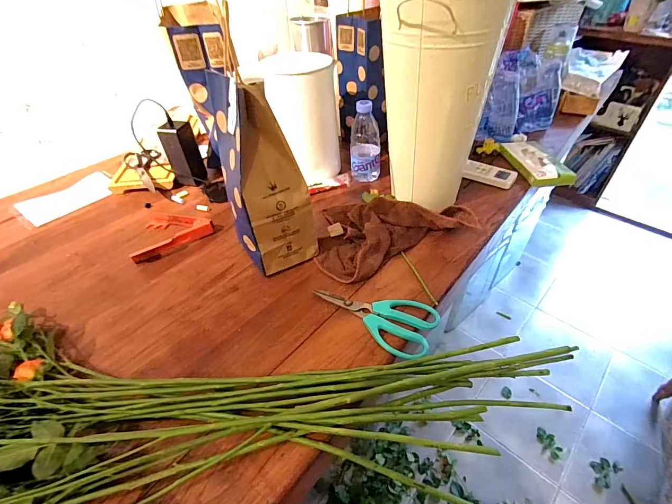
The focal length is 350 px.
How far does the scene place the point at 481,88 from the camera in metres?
0.52

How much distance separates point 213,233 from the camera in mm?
652

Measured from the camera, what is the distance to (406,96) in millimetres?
537

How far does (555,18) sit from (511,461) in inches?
51.61

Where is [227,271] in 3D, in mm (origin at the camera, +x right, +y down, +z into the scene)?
(-177, 32, 577)

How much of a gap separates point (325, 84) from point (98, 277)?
0.52 metres

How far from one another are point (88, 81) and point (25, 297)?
3.205 ft

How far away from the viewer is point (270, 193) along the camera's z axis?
48.6 cm

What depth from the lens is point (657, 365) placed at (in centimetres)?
116.1

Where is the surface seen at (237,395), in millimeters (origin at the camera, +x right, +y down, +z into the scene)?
(-108, 159, 385)

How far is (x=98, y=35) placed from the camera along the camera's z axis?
1.18 m

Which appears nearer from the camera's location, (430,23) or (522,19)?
(430,23)

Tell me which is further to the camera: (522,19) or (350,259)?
(522,19)

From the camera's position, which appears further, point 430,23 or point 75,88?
point 75,88

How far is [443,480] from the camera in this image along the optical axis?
955 mm

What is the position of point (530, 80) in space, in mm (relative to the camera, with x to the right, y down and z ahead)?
(486, -426, 853)

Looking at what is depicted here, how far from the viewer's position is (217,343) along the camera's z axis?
47.5 centimetres

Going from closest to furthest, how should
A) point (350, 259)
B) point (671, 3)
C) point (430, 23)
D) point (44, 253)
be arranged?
point (430, 23)
point (350, 259)
point (44, 253)
point (671, 3)

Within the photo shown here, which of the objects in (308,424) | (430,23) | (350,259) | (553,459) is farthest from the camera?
(553,459)

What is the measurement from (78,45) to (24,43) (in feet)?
0.44

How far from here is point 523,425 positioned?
106.0 cm

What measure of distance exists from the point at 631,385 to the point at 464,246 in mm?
1048

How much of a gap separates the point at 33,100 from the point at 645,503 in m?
2.13
